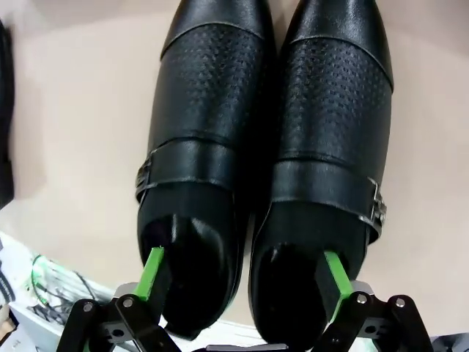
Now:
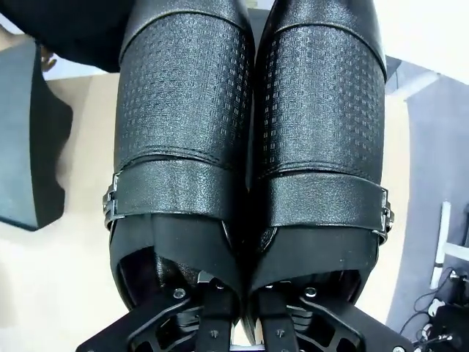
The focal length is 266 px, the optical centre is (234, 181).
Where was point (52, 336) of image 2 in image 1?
[110, 179]
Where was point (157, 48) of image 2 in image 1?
moved
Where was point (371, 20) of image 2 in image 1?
moved
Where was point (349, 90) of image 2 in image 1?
moved
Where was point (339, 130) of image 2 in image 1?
moved
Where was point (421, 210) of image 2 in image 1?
out of view
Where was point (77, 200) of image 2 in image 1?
out of view
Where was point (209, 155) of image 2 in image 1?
moved
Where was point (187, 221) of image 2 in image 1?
moved
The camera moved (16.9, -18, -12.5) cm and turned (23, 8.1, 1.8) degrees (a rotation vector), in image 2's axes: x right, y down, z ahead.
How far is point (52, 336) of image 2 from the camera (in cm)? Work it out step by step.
In image 1: (110, 179)
Lens distortion: too large to triangulate
Estimated depth ≈ 33.2 cm
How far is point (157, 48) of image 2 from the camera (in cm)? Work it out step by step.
In image 1: it moved, so can't triangulate
Estimated depth ≈ 10.7 cm
